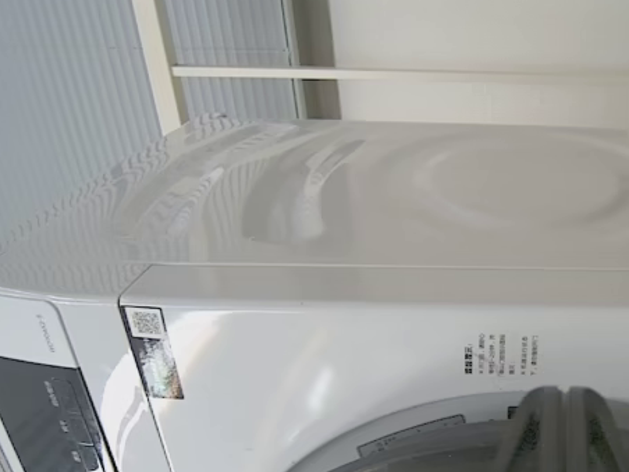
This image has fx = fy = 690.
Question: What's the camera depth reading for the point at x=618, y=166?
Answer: 54 cm

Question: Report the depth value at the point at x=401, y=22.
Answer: 107 cm

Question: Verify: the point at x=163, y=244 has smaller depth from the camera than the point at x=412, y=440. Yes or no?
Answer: No

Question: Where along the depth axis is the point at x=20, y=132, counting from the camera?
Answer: 126 cm

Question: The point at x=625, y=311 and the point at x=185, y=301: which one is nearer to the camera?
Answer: The point at x=625, y=311

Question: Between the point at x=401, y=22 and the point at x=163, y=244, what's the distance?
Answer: 71 cm

